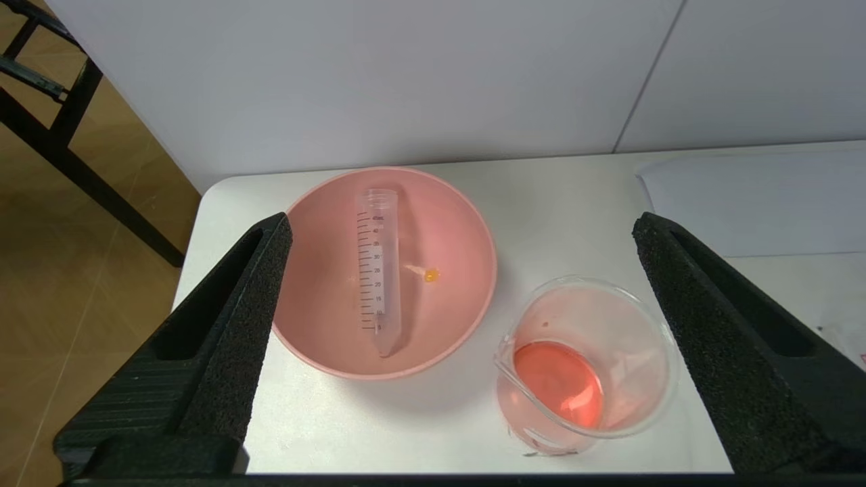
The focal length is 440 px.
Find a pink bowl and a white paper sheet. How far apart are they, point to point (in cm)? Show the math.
Pink bowl: pixel (446, 242), depth: about 32.7 cm
White paper sheet: pixel (771, 203), depth: about 37.0 cm
Offset in the image plane: about 28.2 cm
Depth offset = 37.0 - 32.7 = 4.3 cm
Straight-line distance = sqrt(offset in the image plane^2 + depth offset^2) = sqrt(28.2^2 + 4.3^2) = 28.5 cm
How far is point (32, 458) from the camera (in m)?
0.979
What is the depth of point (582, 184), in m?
0.392
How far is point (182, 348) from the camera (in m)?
0.078
